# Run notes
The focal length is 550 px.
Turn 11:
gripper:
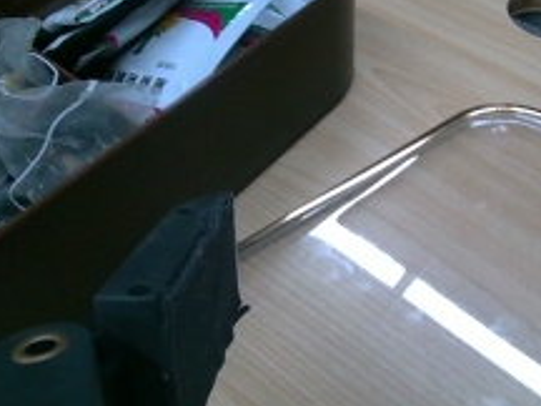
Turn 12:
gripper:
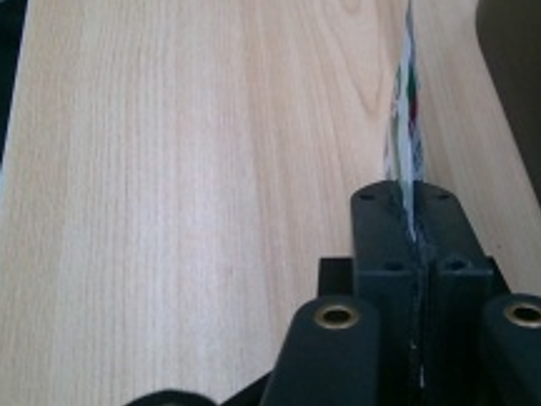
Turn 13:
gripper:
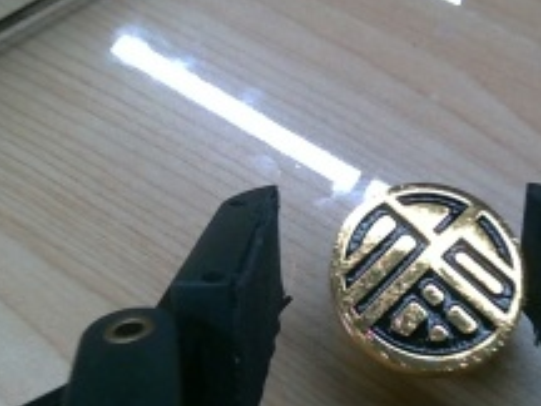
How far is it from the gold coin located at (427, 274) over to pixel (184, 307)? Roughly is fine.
0.04 metres

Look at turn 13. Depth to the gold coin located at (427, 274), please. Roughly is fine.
0.09 metres

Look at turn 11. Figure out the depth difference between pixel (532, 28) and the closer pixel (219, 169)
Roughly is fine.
0.07 metres

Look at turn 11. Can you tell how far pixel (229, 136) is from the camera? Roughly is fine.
0.20 metres

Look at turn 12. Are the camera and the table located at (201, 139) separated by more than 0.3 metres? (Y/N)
N

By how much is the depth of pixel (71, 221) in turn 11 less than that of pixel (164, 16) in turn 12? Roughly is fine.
0.05 metres

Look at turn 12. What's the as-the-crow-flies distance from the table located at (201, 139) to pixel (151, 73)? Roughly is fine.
0.04 metres

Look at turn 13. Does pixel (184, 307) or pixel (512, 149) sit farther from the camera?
pixel (512, 149)

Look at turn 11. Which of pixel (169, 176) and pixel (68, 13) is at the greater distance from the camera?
pixel (68, 13)

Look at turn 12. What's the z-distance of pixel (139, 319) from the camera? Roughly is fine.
0.16 metres

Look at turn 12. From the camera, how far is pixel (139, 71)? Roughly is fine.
0.21 metres

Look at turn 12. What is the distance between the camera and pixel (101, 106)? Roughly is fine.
0.20 metres

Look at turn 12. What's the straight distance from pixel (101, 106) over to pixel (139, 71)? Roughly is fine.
0.02 metres

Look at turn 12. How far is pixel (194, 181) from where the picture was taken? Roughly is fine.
0.18 metres

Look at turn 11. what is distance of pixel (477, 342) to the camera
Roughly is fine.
0.18 metres

